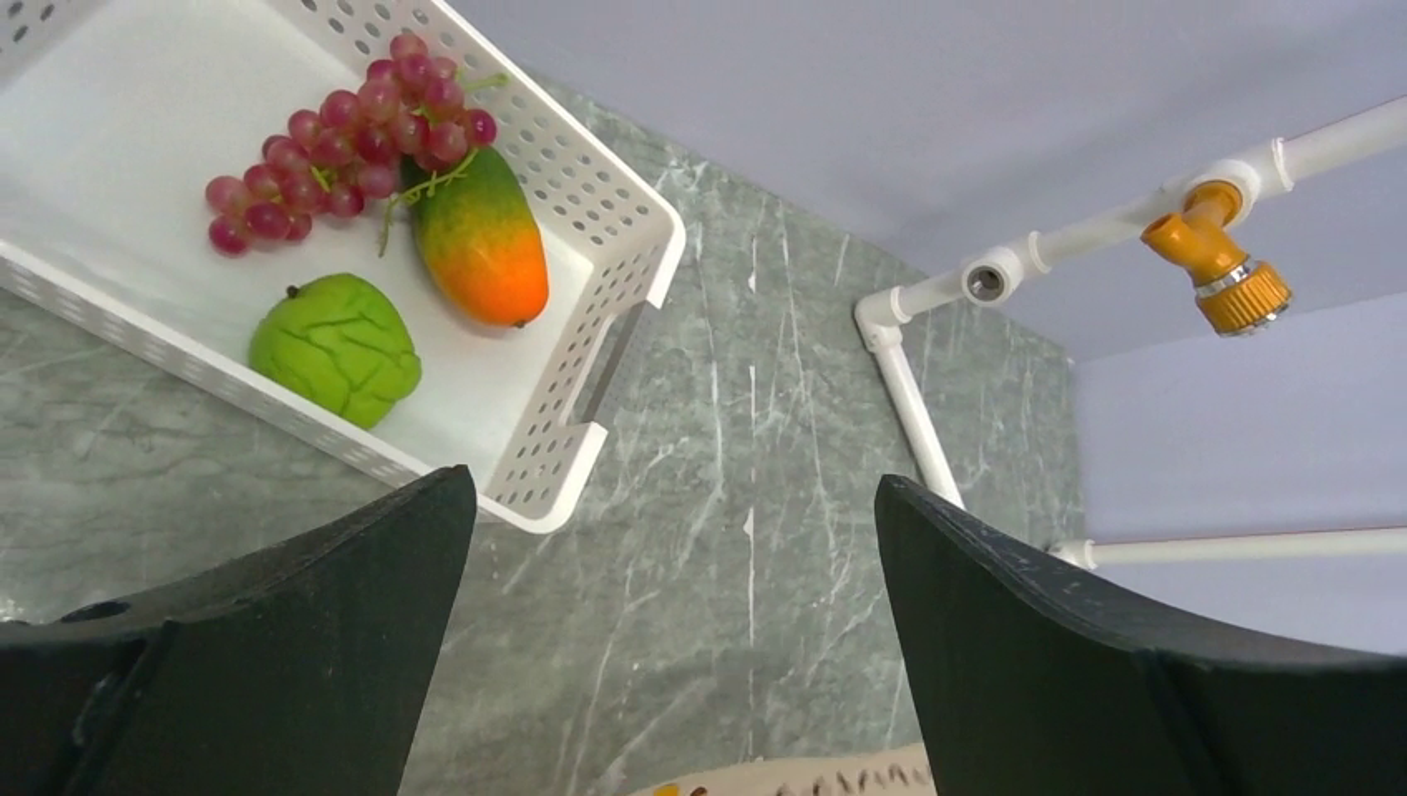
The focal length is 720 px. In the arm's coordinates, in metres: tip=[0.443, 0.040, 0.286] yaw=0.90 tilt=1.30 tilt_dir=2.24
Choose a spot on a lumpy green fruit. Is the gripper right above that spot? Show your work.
Lumpy green fruit: pixel (337, 349)
Where the gripper would land: (334, 569)
Offset right in the image ≈ -0.030 m
Offset up in the image ≈ 0.085 m
Image right, in the arm's axes = (cos(yaw), sin(yaw)) = (cos(0.90), sin(0.90)) = (0.622, 0.783)
Image up, in the arm's axes = (-sin(yaw), cos(yaw)) = (-0.783, 0.622)
Move = offset right * image right + offset up * image up = -0.030 * (0.622, 0.783) + 0.085 * (-0.783, 0.622) = (-0.085, 0.029) m
New position = tip + move = (0.443, 0.040) + (-0.085, 0.029) = (0.358, 0.069) m
Length of the move = sqrt((-0.085)^2 + 0.029^2) = 0.090 m
Lined up (within 0.02 m)? 0.090 >= 0.02, so no
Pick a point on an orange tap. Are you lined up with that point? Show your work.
Orange tap: pixel (1220, 264)
Where the gripper would land: (334, 569)
Offset right in the image ≈ 0.330 m
Offset up in the image ≈ 0.160 m
Image right, in the arm's axes = (cos(yaw), sin(yaw)) = (cos(0.90), sin(0.90)) = (0.622, 0.783)
Image up, in the arm's axes = (-sin(yaw), cos(yaw)) = (-0.783, 0.622)
Move = offset right * image right + offset up * image up = 0.330 * (0.622, 0.783) + 0.160 * (-0.783, 0.622) = (0.080, 0.358) m
New position = tip + move = (0.443, 0.040) + (0.080, 0.358) = (0.523, 0.398) m
Length of the move = sqrt(0.080^2 + 0.358^2) = 0.367 m
Lined up (within 0.02 m)? 0.367 >= 0.02, so no
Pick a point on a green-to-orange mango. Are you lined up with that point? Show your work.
Green-to-orange mango: pixel (483, 241)
Where the gripper would land: (334, 569)
Offset right in the image ≈ 0.029 m
Offset up in the image ≈ 0.162 m
Image right, in the arm's axes = (cos(yaw), sin(yaw)) = (cos(0.90), sin(0.90)) = (0.622, 0.783)
Image up, in the arm's axes = (-sin(yaw), cos(yaw)) = (-0.783, 0.622)
Move = offset right * image right + offset up * image up = 0.029 * (0.622, 0.783) + 0.162 * (-0.783, 0.622) = (-0.109, 0.123) m
New position = tip + move = (0.443, 0.040) + (-0.109, 0.123) = (0.334, 0.163) m
Length of the move = sqrt((-0.109)^2 + 0.123^2) = 0.164 m
Lined up (within 0.02 m)? 0.164 >= 0.02, so no
